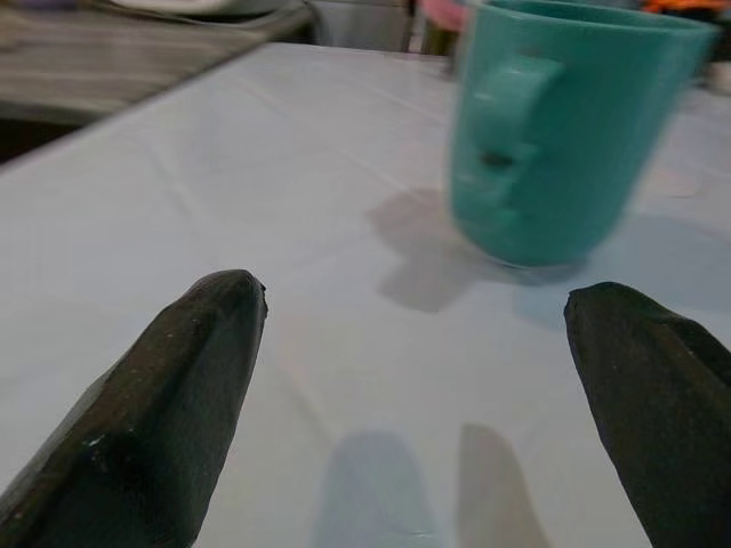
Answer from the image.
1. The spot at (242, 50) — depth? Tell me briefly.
From where the picture was taken, the spot at (242, 50) is about 22.8in away.
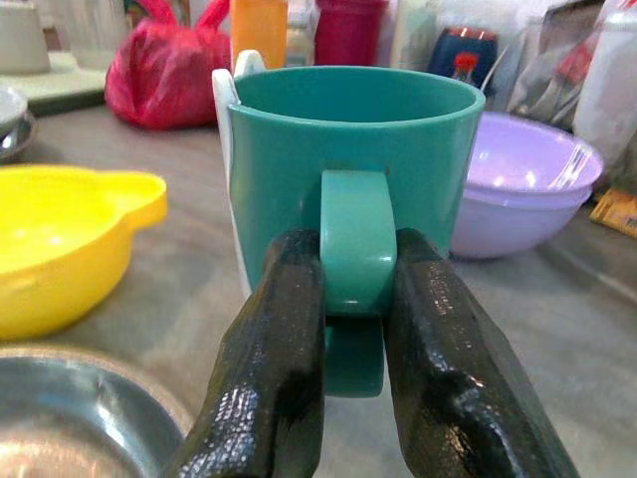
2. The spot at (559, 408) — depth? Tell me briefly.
From where the picture was taken, the spot at (559, 408) is about 7.3in away.
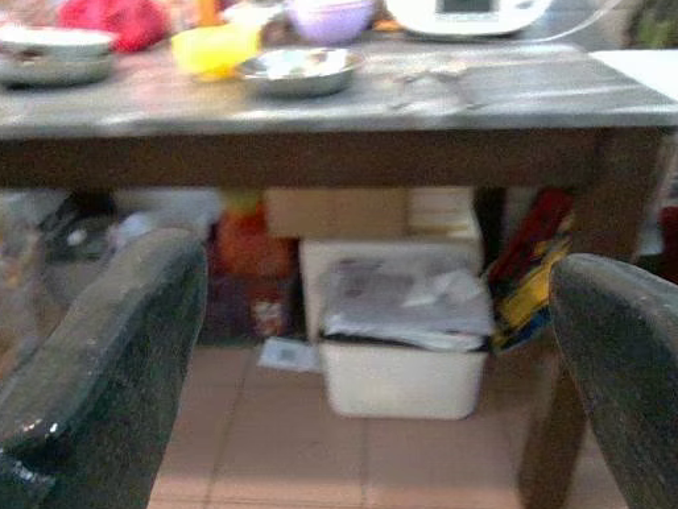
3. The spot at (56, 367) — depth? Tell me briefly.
From where the picture was taken, the spot at (56, 367) is about 2.5in away.
